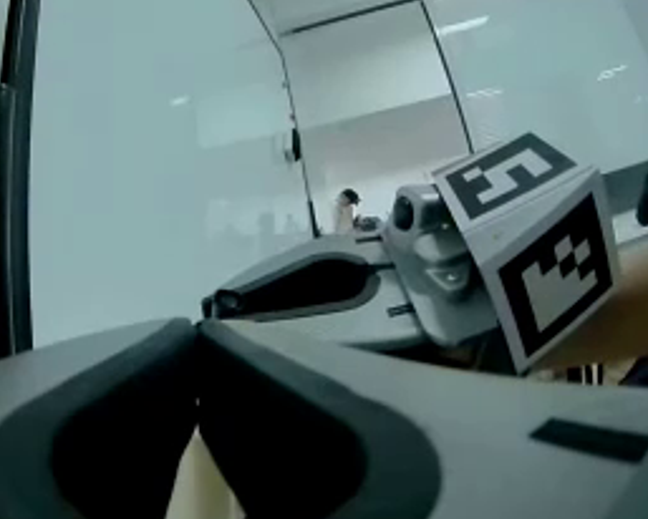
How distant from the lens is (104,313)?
24.9cm

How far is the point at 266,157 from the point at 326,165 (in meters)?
1.62

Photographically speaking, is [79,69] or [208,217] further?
[208,217]

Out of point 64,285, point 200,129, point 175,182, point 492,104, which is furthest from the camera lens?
point 492,104

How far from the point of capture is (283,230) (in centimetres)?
90.0

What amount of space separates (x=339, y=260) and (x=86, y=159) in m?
0.19

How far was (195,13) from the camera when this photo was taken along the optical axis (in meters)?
0.47

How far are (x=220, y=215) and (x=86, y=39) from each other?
308mm

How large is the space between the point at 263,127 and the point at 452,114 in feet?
5.83

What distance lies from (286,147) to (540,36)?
6.701ft

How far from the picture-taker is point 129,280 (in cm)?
28.5

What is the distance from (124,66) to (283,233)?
633 mm

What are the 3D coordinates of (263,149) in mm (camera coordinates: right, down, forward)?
(-124, -232, 794)

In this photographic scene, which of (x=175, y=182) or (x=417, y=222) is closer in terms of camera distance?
(x=417, y=222)

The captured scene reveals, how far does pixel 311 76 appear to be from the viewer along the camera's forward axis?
7.612ft

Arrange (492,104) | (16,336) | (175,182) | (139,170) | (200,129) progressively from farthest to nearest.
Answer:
1. (492,104)
2. (200,129)
3. (175,182)
4. (139,170)
5. (16,336)

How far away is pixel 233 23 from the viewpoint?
672 mm

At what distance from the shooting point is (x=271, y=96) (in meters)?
0.96

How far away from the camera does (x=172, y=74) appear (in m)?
0.38

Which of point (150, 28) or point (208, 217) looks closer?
point (150, 28)

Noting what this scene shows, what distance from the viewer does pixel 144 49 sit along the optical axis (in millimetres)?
319

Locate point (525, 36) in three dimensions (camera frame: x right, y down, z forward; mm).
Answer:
(1328, -1235, 2089)

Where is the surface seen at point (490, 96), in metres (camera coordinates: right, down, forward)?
(1.023, -0.877, 2.147)
